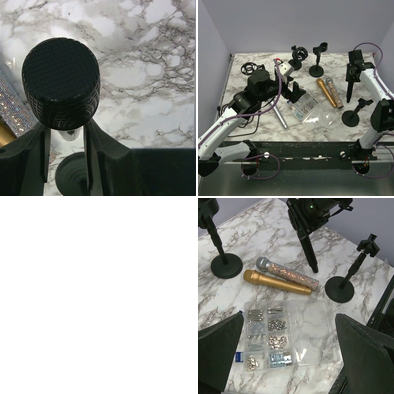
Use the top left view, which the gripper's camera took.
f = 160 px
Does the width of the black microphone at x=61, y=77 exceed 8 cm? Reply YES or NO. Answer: NO
